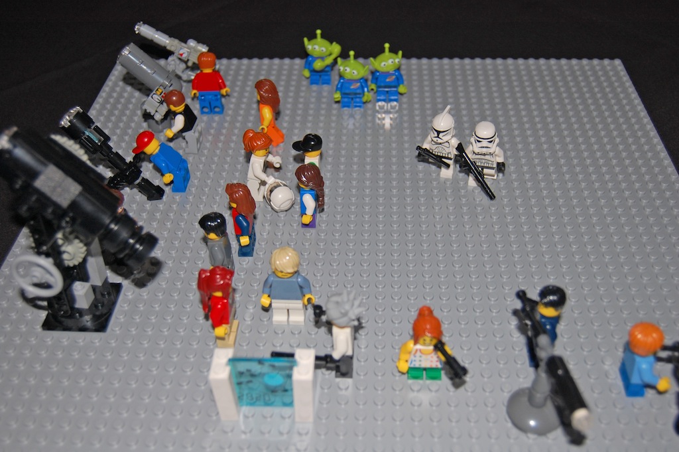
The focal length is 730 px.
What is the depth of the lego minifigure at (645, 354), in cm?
31.1
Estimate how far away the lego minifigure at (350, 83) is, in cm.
49.9
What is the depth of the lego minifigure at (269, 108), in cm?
46.9
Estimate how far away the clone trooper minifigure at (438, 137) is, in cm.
43.5
